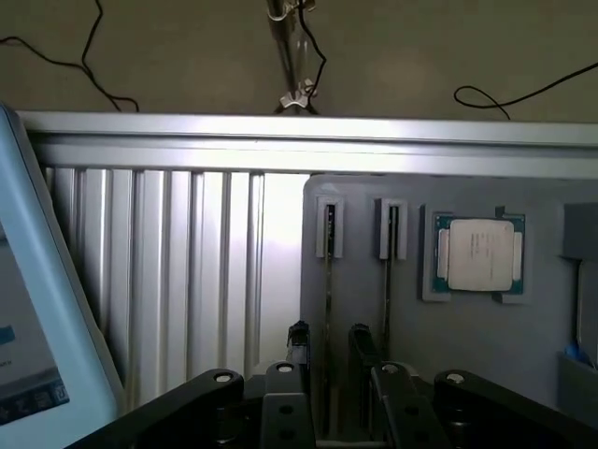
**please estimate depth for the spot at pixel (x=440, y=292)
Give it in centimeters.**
Approx. 22 centimeters

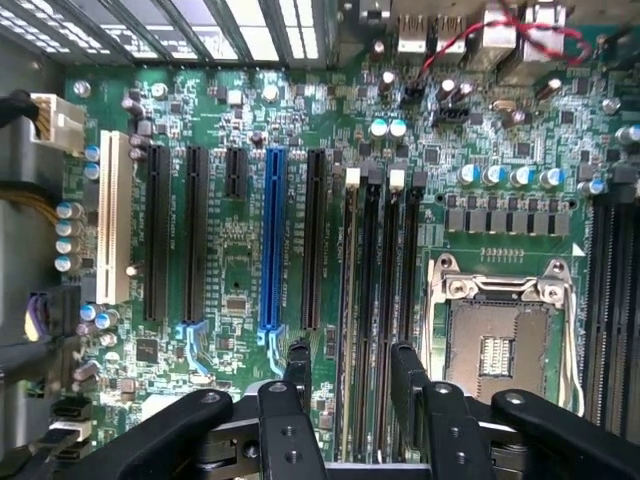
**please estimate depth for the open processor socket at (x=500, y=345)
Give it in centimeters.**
Approx. 20 centimeters

